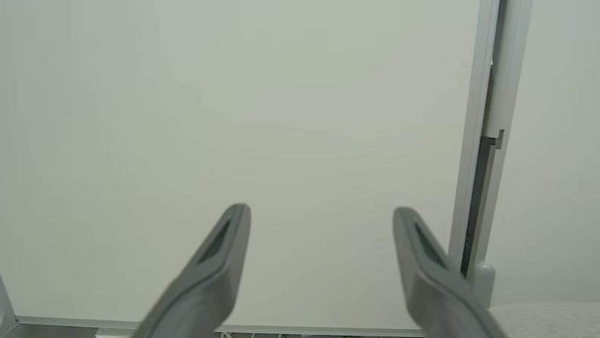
The point at (274,209) is at a depth of 682 millimetres.
The distance separating the point at (274,209) and the point at (271,192) is roughly 34 millimetres.
The point at (27,294) has a depth from the camera of 804 millimetres.
Out of the point at (543,72) and the point at (307,332), closest to the camera is the point at (543,72).
The distance between the lens and the point at (50,140) is 693 millimetres.
From the viewpoint of this photo, the point at (271,192) is 673 millimetres away.
